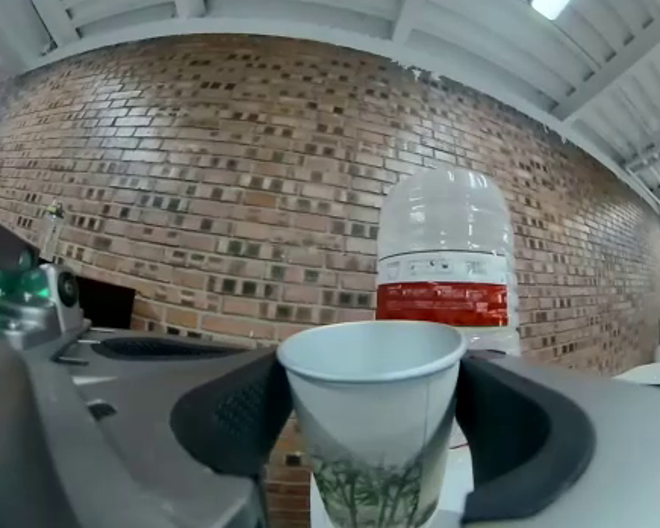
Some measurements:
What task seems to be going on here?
Holding a cup near a water jug
What is the depth value of pixel (318,168), in millimetres?
Approx. 823 mm.
Distance from camera: which is greater, pixel (348,230) or pixel (513,324)?
Pixel (348,230).
Pixel (199,176) — depth, in millimetres?
Approx. 777 mm.
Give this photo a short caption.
Gripper with a paper cup
i need the depth for the bottle at (441,254)
(in millimetres)
Approx. 276 mm.
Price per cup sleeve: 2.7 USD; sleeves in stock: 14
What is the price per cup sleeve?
The price per cup sleeve is 2.7 USD.
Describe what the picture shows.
A gripper holds a white paper cup with a green plant design in front of a large clear plastic bottle, with a brick wall behind.
